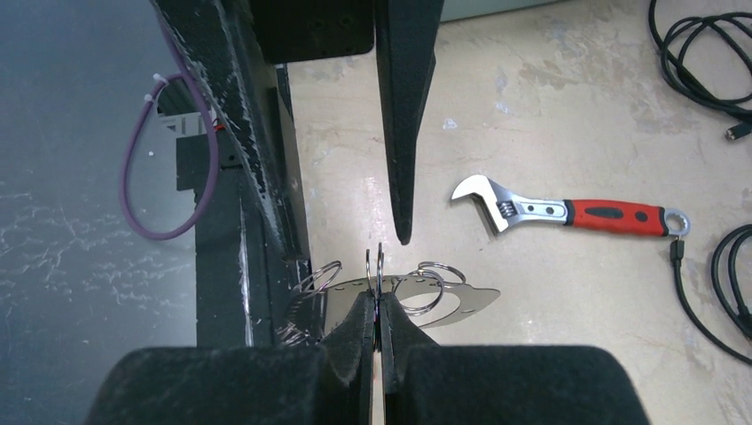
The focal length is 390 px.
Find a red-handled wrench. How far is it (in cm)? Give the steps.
Pixel: (609, 216)
Edges: (451, 197), (678, 237)
Apparent size = √((678 - 451)² + (237 - 197)²) = 230 px
Physical size ≈ 24.9 cm
Depth = focal length × physical size / apparent size = 390 × 24.9 / 230 = 42.2 cm
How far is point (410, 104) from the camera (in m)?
0.106
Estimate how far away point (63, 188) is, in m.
0.406
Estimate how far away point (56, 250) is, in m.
0.383
